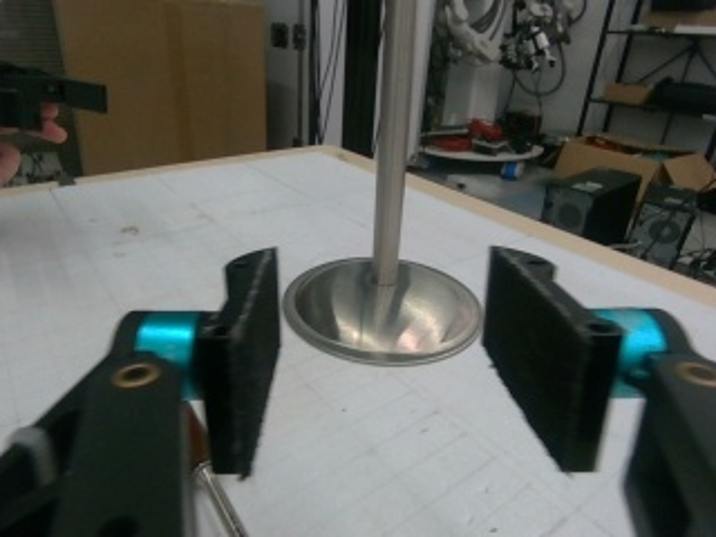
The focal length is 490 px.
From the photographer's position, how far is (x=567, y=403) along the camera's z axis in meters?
0.077

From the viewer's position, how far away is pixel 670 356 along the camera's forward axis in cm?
7.0

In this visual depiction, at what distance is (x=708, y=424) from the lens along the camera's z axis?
0.057 metres

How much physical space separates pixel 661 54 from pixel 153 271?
319.0 cm

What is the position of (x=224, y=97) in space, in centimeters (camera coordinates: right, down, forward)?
(-55.7, -71.4, 199.5)

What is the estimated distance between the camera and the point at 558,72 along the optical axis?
315.7cm

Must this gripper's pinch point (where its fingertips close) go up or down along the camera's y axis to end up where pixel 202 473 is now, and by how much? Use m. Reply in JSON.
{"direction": "down", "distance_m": 0.089}

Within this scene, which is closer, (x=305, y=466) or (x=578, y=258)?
(x=305, y=466)

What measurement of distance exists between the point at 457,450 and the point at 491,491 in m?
0.026

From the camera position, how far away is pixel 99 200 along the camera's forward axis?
21.13 inches

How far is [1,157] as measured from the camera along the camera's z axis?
0.387m

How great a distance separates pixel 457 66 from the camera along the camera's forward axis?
2956 mm

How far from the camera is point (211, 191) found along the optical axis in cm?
57.8

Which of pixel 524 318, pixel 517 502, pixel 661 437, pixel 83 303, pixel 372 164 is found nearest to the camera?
pixel 661 437

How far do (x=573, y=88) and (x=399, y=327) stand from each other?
10.865 ft

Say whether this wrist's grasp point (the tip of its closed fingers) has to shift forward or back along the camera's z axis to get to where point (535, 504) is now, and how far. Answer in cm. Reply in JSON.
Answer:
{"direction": "forward", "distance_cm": 10.6}

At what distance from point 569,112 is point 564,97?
0.104 metres

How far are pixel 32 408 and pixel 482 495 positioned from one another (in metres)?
0.235

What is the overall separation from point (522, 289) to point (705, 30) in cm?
312.3

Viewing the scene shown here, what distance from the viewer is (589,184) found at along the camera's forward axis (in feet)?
5.500

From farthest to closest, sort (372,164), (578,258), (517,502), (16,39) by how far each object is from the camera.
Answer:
(16,39) → (372,164) → (578,258) → (517,502)

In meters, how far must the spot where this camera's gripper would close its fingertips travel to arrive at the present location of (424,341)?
0.209

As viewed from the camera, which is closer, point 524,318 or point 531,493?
point 524,318

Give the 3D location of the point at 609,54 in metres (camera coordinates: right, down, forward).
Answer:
(1.480, -1.263, 2.930)

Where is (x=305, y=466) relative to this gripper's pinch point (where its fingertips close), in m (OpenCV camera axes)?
(-0.028, 0.087, 0.116)

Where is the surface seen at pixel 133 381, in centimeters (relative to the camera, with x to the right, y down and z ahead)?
(-2.8, 1.4, 5.9)

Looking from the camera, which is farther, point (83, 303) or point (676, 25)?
point (676, 25)
